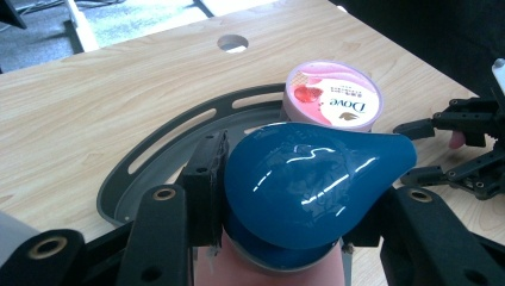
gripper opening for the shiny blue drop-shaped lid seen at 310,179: 5 cm
